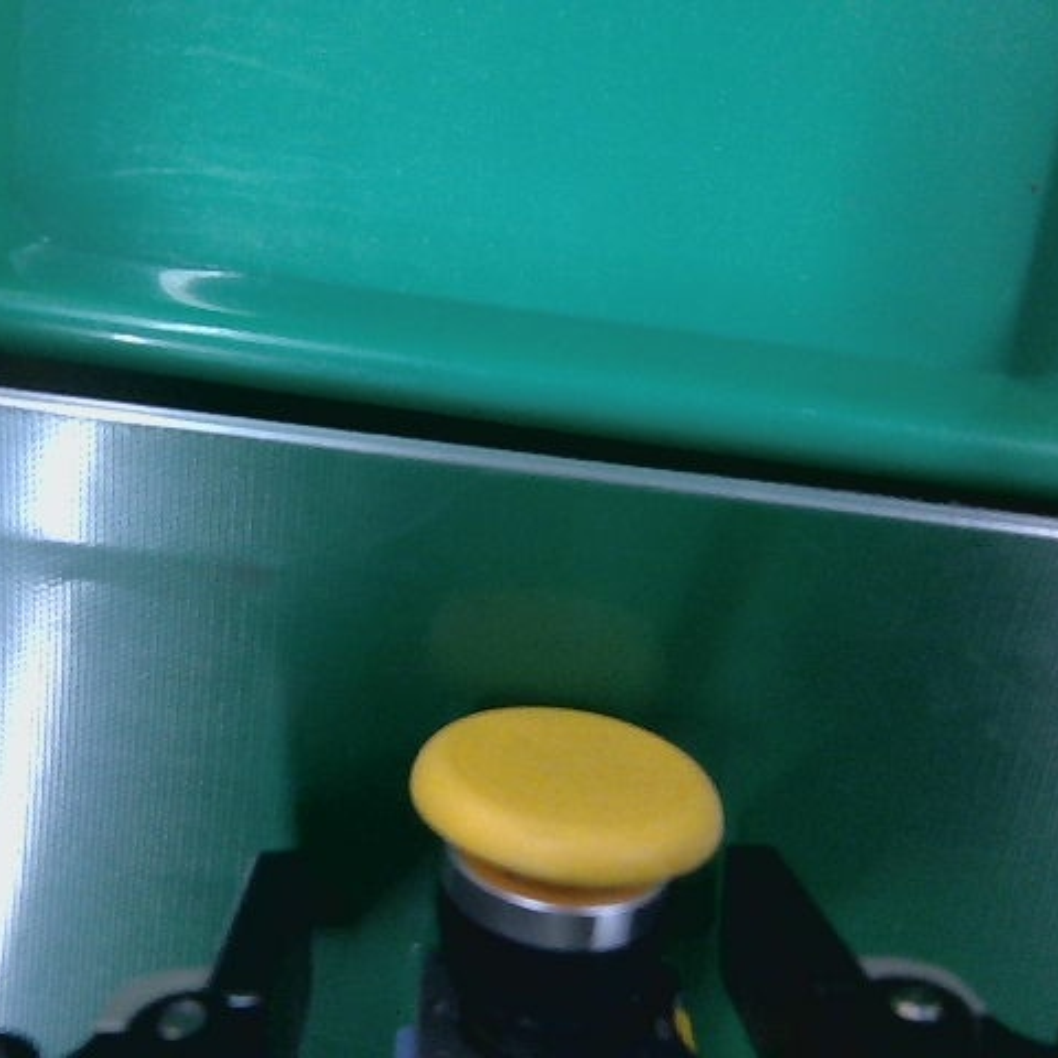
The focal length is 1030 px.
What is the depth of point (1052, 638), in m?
0.144
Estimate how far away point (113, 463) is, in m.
0.144
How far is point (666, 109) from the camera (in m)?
0.194
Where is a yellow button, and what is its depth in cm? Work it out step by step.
Position in the image: (556, 794)
Endpoints: (413, 797), (719, 797)
Span in pixels = 719 − 413 = 306 px
Real span ≈ 3.9 cm
Distance = focal length × real span / span in pixels = 1030 × 3.9 / 306 = 13.1 cm
